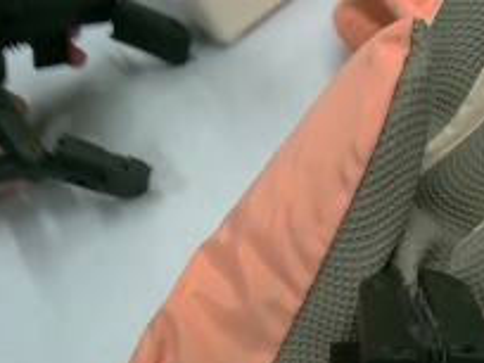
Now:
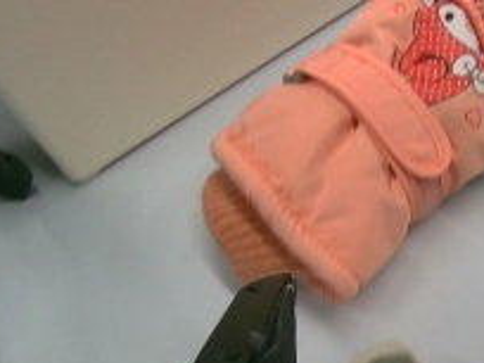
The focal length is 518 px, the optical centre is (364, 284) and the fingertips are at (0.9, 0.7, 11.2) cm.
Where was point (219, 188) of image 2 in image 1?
[348, 5]
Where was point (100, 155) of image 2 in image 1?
[245, 17]
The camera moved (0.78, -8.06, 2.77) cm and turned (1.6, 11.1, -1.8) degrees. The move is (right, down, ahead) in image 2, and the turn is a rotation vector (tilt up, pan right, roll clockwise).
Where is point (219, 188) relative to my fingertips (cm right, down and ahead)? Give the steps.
In image 1: (348, 5)
Lens distortion: small
With the camera's turn undone = (348, 5) rotated by (-1.6, -11.1, 1.8) degrees = (255, 15)
Disparity in y = 15 − 188 = -173 px
Pixels from centre = 15 − 284 = -269 px
Depth = (focal length × move down − pixels from centre × move ahead) ÷ disparity = (518 × (-8.06) − (-269) × 2.77) ÷ (-173) = (-4175.08 − (-745.13)) ÷ (-173) = -3429.95 ÷ (-173) = 19.8 cm
Right of the camera = (x − centre x) × depth ÷ focal length = (219 − 364) × 19.8 ÷ 518 = -5.5 cm
Down from the camera = (y − centre y) × depth ÷ focal length = (188 − 284) × 19.8 ÷ 518 = -3.7 cm
Offset = (right, down, depth) − fingertips = (-5.5, -3.7, 19.8) − (0.9, 0.7, 11.2) = (-6.4, -4.4, 8.6) cm
Would the fingertips close on that exact spot? no
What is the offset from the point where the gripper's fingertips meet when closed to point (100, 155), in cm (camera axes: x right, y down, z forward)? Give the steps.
In image 1: (245, 17)
Lens distortion: small
With the camera's turn undone = (245, 17) rotated by (-1.6, -11.1, 1.8) degrees = (145, 13)
Disparity in y = 13 − 155 = -142 px
Pixels from centre = 13 − 284 = -271 px
Depth = (focal length × move down − pixels from centre × move ahead) ÷ disparity = (518 × (-8.06) − (-271) × 2.77) ÷ (-142) = (-4175.08 − (-750.67)) ÷ (-142) = -3424.41 ÷ (-142) = 24.1 cm
Right of the camera = (x − centre x) × depth ÷ focal length = (100 − 364) × 24.1 ÷ 518 = -12.3 cm
Down from the camera = (y − centre y) × depth ÷ focal length = (155 − 284) × 24.1 ÷ 518 = -6.0 cm
Offset = (right, down, depth) − fingertips = (-12.3, -6.0, 24.1) − (0.9, 0.7, 11.2) = (-13.2, -6.7, 12.9) cm
Would the fingertips close on that exact spot? no
